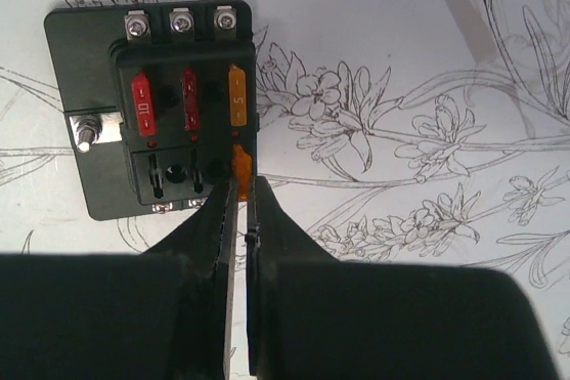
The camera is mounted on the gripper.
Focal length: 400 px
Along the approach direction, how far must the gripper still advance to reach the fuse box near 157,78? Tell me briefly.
Close to 18 millimetres.

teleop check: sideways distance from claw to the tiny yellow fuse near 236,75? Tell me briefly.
3 millimetres right, approximately.

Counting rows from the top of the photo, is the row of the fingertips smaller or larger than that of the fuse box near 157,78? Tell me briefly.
The row number is larger for the fingertips.

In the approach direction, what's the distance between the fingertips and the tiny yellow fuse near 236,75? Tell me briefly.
17 millimetres.

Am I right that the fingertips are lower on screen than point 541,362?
No.

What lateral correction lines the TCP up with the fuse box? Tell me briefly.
I'd say 24 millimetres left.

